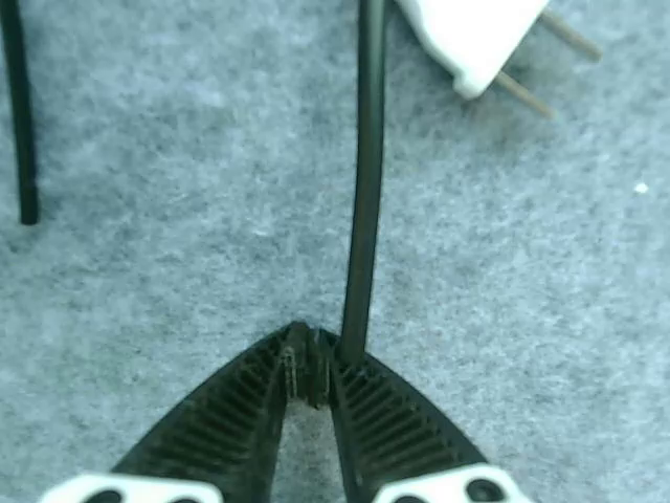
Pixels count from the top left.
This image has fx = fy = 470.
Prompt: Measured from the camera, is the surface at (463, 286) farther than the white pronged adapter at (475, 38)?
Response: Yes.

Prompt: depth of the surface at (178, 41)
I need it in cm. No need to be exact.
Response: 10 cm.

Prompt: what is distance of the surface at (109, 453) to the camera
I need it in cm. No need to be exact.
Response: 13 cm.

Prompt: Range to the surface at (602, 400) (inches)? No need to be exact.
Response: 5 in.

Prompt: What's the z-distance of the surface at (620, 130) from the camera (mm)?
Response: 100 mm.

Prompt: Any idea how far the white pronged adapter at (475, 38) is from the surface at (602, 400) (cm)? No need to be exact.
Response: 9 cm.

